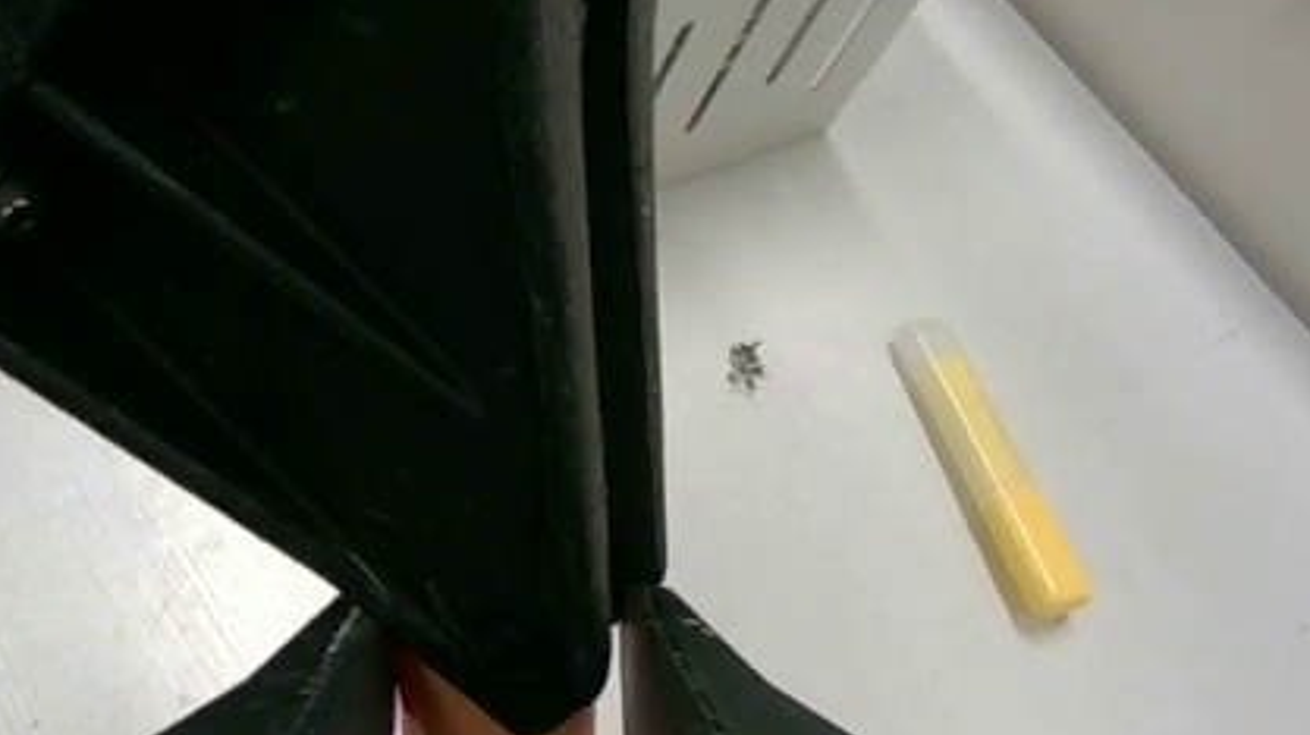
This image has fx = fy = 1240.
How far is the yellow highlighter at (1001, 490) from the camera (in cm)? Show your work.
Real span: about 11.7 cm
Edges: (916, 324), (1066, 615)
Span in the image = sqrt((1066 - 916)^2 + (615 - 324)^2) = 327 px
Depth = focal length * real span / span in the image = 1240 * 11.7 / 327 = 44.4 cm
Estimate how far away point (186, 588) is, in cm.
35.7
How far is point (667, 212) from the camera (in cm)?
47.2
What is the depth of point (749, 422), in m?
0.44
